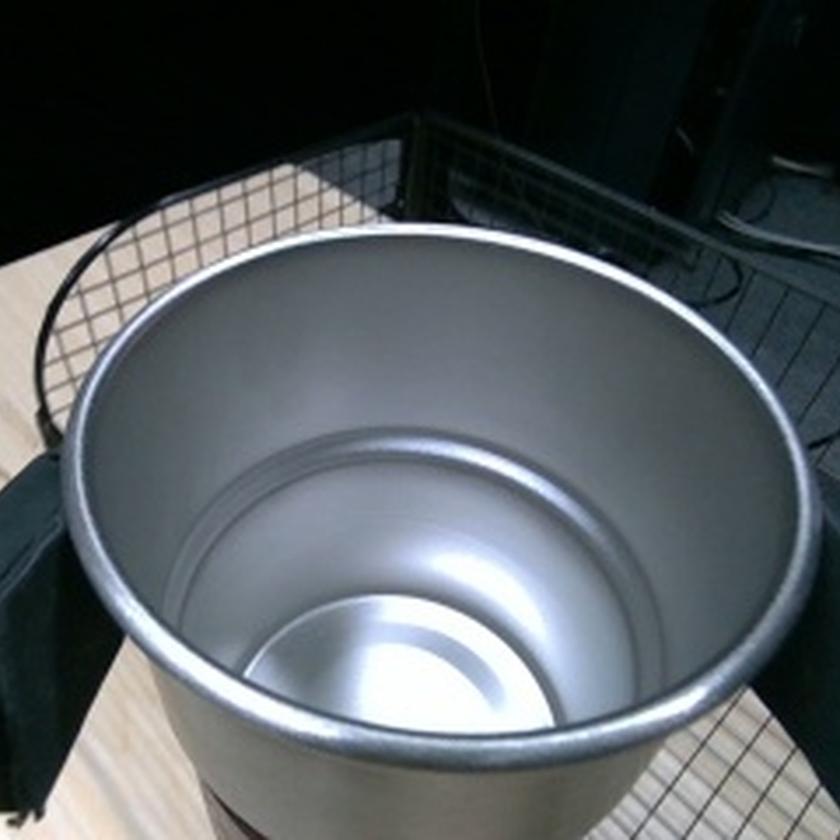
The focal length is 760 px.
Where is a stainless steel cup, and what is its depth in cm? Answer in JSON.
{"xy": [439, 526], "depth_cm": 12.8}
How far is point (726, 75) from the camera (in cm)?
141.4
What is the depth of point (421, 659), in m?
0.124
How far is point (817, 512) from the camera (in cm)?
7.1
